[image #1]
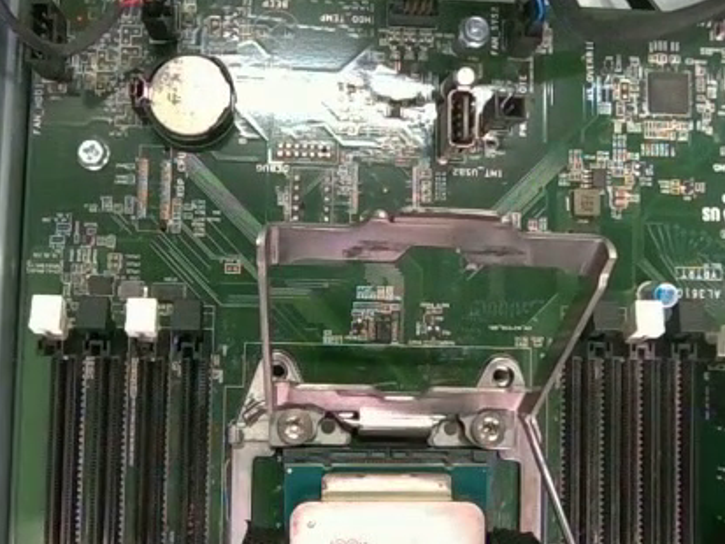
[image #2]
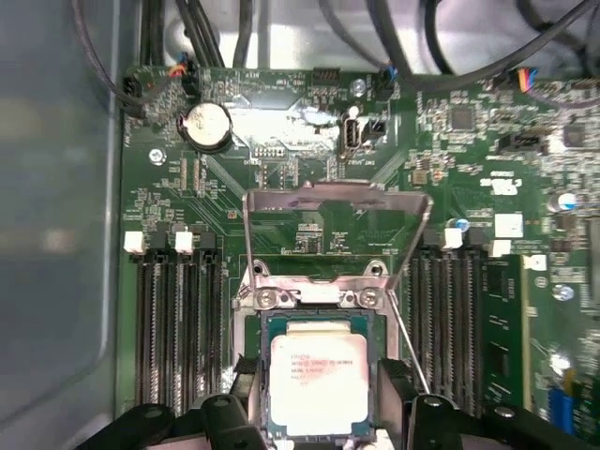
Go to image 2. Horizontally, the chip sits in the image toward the right.
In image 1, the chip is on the right.
